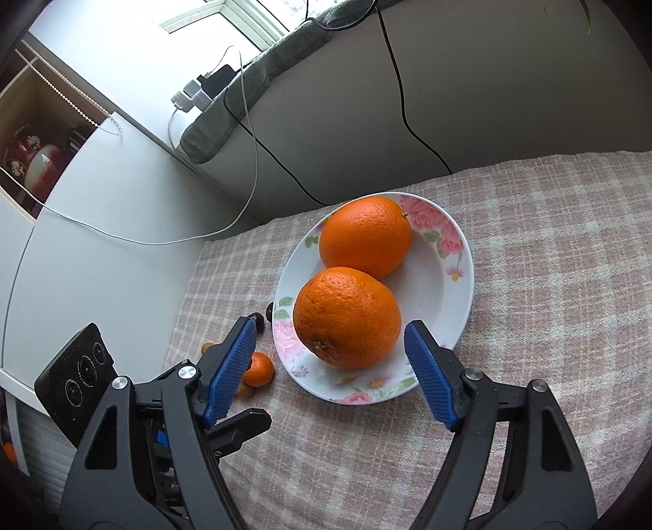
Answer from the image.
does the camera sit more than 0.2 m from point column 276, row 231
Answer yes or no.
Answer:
yes
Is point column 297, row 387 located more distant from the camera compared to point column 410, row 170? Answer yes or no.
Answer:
no
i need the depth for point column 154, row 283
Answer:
0.435 m
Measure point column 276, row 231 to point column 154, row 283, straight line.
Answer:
0.312 m
